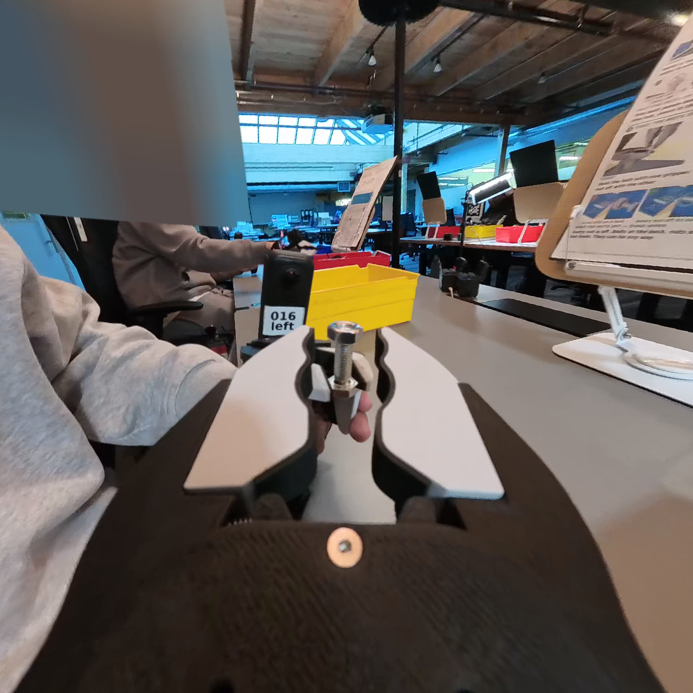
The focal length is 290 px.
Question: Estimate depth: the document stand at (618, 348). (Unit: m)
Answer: 0.46 m

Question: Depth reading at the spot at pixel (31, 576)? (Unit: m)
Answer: 0.19 m

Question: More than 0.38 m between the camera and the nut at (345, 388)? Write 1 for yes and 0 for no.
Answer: 0

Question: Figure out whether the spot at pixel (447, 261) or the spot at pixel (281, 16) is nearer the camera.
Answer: the spot at pixel (447, 261)

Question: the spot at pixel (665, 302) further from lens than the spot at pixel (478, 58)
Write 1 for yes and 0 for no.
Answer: 0

